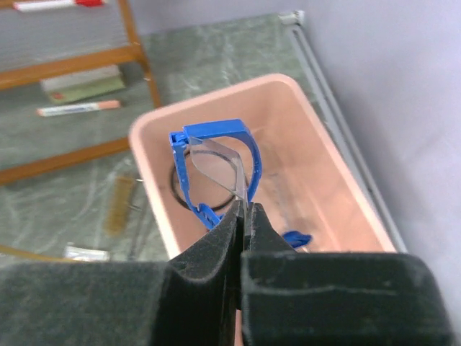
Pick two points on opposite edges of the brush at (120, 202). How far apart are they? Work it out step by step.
Actual size ≈ 9.2 cm
Edge pixels: (114, 235), (126, 175)
Size in the image = √((126 - 114)² + (235 - 175)²) = 61 px
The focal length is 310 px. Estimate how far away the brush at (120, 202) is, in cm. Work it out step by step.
Depth = focal length × actual size / size in the image = 310 × 9.2 / 61 = 46.8 cm
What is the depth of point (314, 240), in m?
0.45
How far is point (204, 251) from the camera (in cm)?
8.8
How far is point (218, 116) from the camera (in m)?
0.40
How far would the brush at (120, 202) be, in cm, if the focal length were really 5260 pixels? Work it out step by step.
Depth = focal length × actual size / size in the image = 5260 × 9.2 / 61 = 793.3 cm
